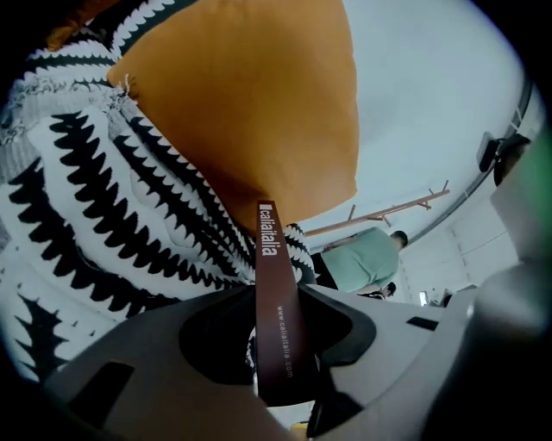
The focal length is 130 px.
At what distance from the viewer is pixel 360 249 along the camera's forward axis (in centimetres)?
108.9

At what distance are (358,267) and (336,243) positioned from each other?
36.9 cm

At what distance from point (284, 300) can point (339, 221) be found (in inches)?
40.45

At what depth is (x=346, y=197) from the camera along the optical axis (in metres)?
0.386

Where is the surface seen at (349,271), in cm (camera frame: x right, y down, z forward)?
(65.7, 44.8, 102.3)

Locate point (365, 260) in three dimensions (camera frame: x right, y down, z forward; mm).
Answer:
(813, 357, 1020)

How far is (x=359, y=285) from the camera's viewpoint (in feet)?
3.178

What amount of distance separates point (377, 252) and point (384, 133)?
3.386 feet

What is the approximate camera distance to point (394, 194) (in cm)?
75.1

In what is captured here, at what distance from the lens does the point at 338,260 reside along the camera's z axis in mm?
1122

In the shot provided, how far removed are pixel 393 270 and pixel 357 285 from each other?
0.395 m

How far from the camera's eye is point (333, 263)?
1129 millimetres

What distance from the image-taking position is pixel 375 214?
0.656 metres

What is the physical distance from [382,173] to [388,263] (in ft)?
2.918

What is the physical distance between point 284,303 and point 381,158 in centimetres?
76.6

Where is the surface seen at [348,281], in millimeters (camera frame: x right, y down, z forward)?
(632, 524, 994)

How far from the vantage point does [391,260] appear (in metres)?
0.966

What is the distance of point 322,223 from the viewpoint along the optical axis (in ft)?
3.240
